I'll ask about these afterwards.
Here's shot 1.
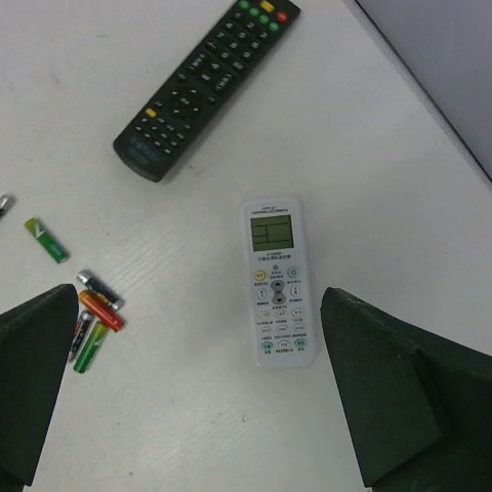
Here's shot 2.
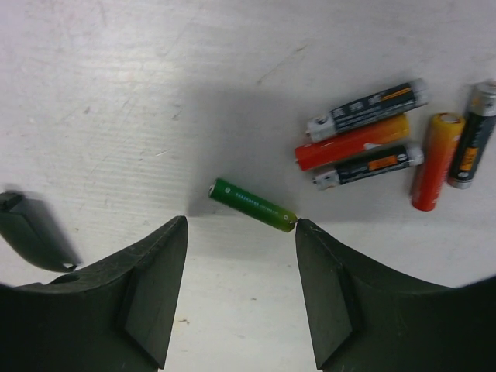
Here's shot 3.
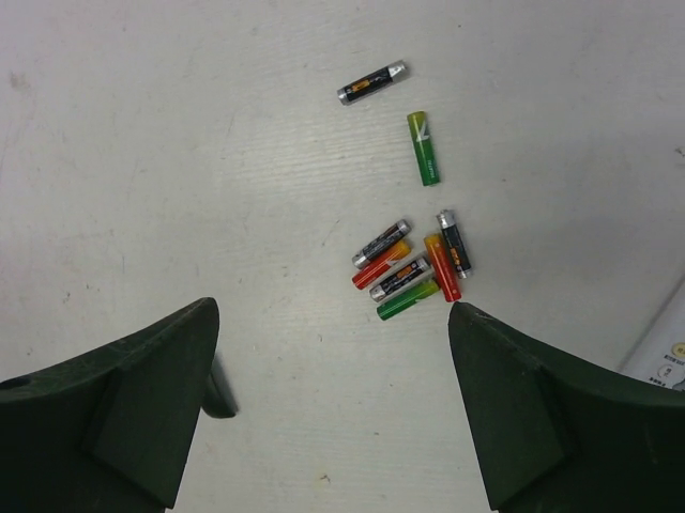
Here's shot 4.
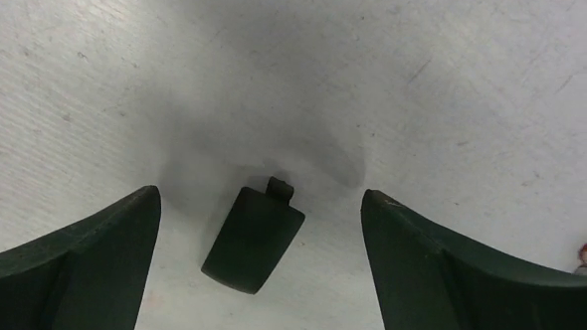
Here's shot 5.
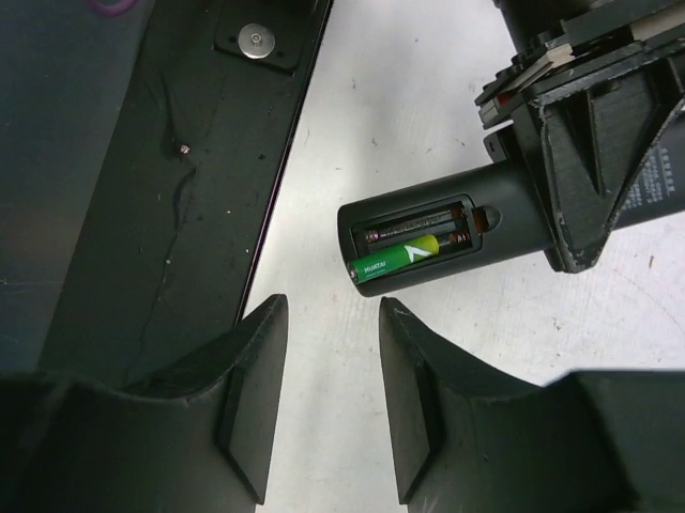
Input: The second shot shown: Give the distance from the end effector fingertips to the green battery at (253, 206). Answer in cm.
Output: 1.3 centimeters
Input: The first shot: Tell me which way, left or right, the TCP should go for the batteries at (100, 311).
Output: left
